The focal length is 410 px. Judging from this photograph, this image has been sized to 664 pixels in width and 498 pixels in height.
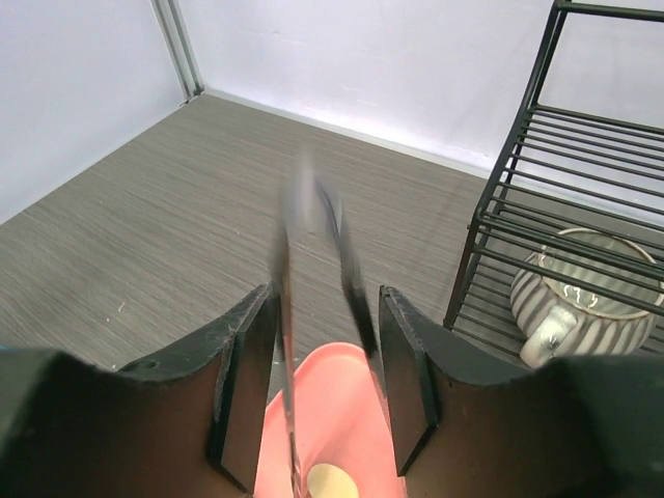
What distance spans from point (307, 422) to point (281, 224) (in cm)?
23.1

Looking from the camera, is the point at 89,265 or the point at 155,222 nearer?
the point at 89,265

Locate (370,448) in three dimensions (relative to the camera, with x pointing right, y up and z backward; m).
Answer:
(0.028, -0.152, -0.307)

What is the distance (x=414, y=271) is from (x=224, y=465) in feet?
1.183

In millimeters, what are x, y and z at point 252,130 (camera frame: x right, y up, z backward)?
(-123, 179, -614)

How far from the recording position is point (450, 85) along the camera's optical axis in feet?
1.612

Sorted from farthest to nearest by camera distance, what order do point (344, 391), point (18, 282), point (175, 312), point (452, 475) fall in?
point (18, 282)
point (175, 312)
point (344, 391)
point (452, 475)

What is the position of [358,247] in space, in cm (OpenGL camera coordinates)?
(2.7, 0.1, -44.6)

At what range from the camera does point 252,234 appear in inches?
18.45

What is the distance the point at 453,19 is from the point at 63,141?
0.567m

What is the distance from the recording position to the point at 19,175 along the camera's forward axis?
1.865ft

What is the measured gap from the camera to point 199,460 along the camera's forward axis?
6.7cm

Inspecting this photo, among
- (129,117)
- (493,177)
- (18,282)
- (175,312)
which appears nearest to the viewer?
(493,177)

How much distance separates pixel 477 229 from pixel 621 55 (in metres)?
0.290

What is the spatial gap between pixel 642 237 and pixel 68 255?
633 millimetres

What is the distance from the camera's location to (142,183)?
54.5 centimetres

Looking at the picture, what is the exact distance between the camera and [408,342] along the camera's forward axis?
0.086m

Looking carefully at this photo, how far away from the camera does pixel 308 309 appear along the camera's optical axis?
0.397 metres

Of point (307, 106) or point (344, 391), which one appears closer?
point (344, 391)

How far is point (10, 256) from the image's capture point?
0.470 meters

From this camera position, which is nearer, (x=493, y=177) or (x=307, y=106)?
(x=493, y=177)

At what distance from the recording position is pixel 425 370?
7.5cm

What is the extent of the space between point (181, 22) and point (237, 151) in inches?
10.80
